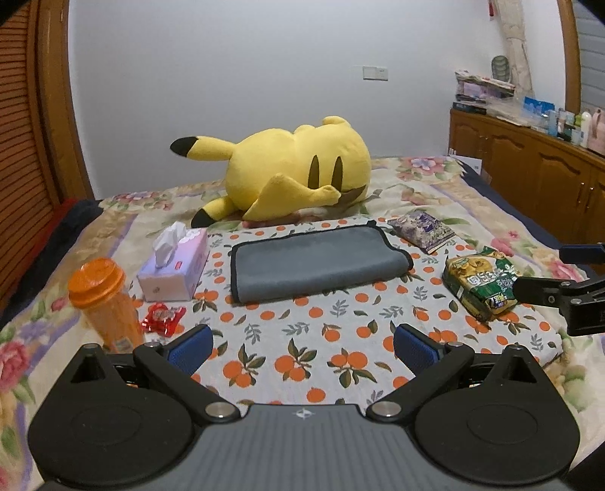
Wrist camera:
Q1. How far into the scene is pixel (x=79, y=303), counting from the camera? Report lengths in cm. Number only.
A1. 23.9

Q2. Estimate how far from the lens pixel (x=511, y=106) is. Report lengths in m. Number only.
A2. 1.132

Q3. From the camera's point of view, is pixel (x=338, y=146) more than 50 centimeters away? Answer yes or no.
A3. yes

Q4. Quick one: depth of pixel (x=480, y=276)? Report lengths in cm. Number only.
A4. 37.7

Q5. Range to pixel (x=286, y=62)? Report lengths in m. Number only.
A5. 1.332

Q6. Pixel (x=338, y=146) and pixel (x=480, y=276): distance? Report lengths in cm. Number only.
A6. 45.4

